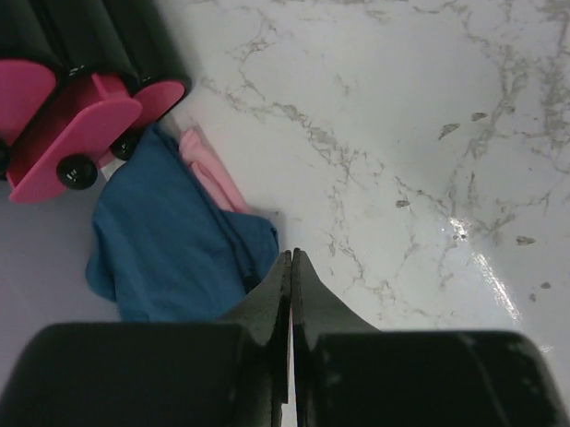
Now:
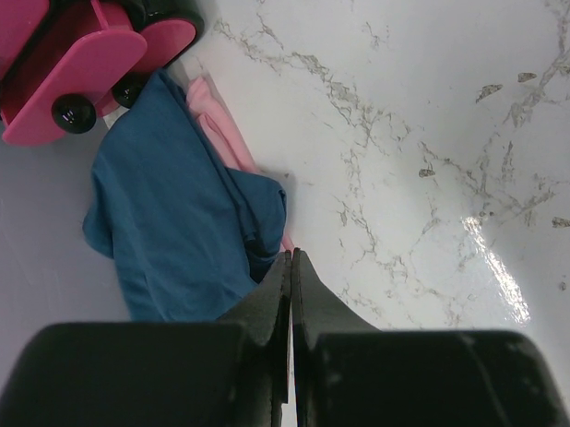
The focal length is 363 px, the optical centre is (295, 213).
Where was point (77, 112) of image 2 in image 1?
[80, 170]
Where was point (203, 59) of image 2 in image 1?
[192, 112]
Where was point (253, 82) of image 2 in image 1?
[239, 130]
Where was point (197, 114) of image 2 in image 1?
[190, 162]
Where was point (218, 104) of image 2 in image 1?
[208, 152]
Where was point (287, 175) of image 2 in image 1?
[277, 213]
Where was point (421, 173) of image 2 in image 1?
[398, 204]
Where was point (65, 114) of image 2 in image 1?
[68, 174]
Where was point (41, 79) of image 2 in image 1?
[47, 144]
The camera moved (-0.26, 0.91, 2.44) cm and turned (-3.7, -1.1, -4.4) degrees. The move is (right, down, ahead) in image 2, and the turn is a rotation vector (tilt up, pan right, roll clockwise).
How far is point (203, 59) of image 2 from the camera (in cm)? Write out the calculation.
Same point in image 1: (192, 112)
Lens distortion: small
With the camera's turn undone = (192, 112) rotated by (3.7, 1.1, 4.4) degrees = (206, 79)
Parallax in y = 79 - 59 = 20 px
Pixels from centre = 79 - 213 = -134 px
Depth = (focal length * move down - pixels from centre * move ahead) / parallax = (363 * 0.91 - (-134) * 2.44) / 20 = (330.33 - (-326.96)) / 20 = 657.29 / 20 = 32.9 cm
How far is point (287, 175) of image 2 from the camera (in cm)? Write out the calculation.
Same point in image 1: (277, 213)
Lens distortion: small
With the camera's turn undone = (277, 213) rotated by (3.7, 1.1, 4.4) degrees = (285, 188)
Parallax in y = 188 - 175 = 13 px
Pixels from centre = 188 - 213 = -25 px
Depth = (focal length * move down - pixels from centre * move ahead) / parallax = (363 * 0.91 - (-25) * 2.44) / 13 = (330.33 - (-61)) / 13 = 391.33 / 13 = 30.1 cm
